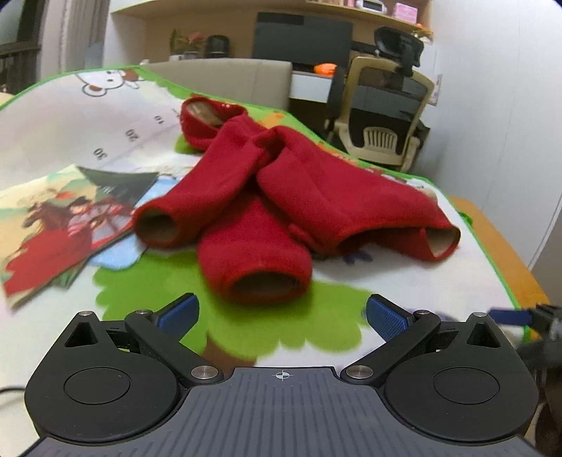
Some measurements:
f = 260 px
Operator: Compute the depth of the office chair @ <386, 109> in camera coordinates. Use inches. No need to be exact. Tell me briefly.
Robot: 45 in from the camera.
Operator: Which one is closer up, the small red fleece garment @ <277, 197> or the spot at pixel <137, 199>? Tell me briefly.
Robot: Closer: the small red fleece garment @ <277, 197>
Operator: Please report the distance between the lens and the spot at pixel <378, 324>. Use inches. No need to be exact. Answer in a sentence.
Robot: The spot at pixel <378, 324> sits about 5 in away.
